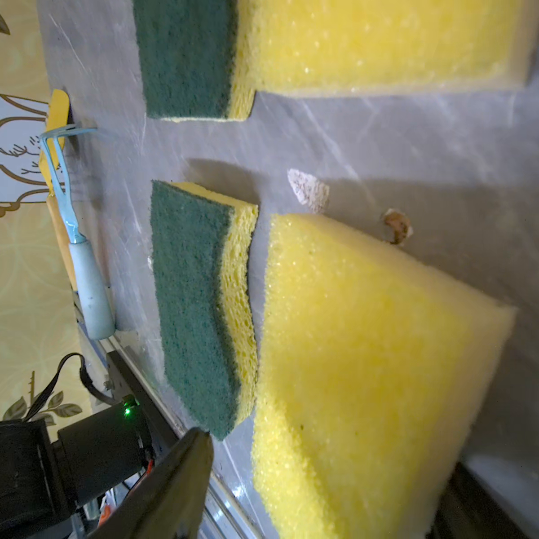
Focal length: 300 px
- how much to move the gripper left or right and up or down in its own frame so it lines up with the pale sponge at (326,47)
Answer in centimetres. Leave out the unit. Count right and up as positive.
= (0.5, 10.0)
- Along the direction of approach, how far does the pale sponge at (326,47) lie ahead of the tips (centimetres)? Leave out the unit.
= 2.5
